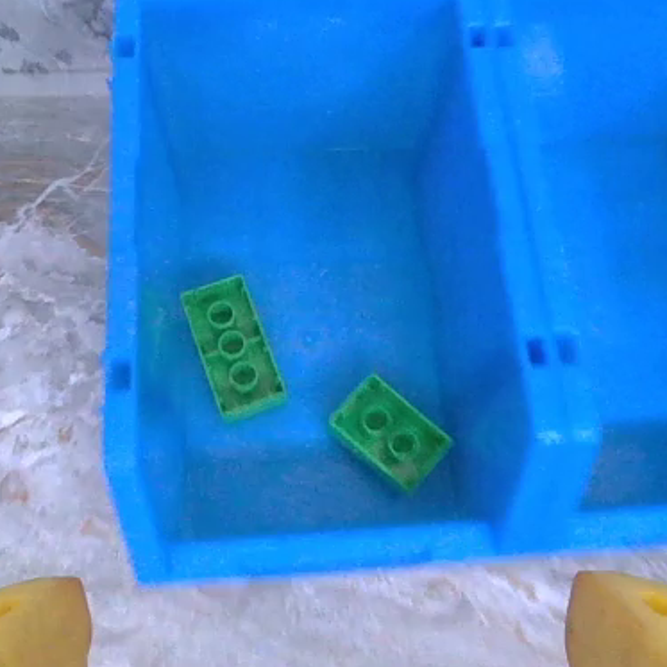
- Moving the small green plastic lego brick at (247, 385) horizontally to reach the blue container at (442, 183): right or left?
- right
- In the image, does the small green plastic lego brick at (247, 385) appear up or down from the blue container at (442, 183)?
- down
